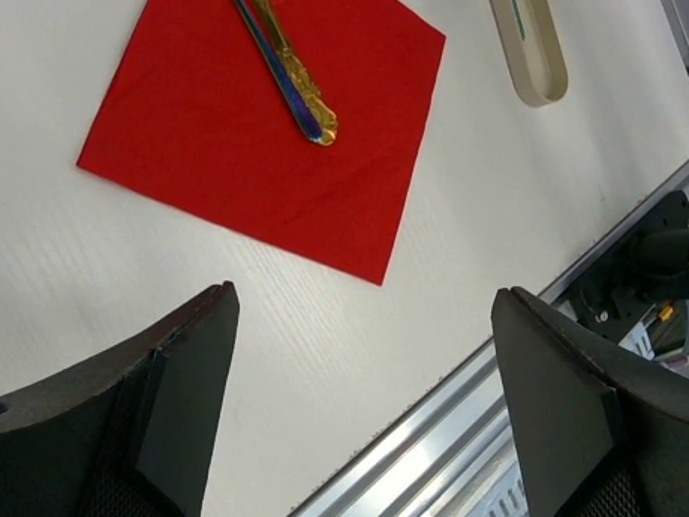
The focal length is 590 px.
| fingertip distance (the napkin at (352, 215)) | 24.4 cm |
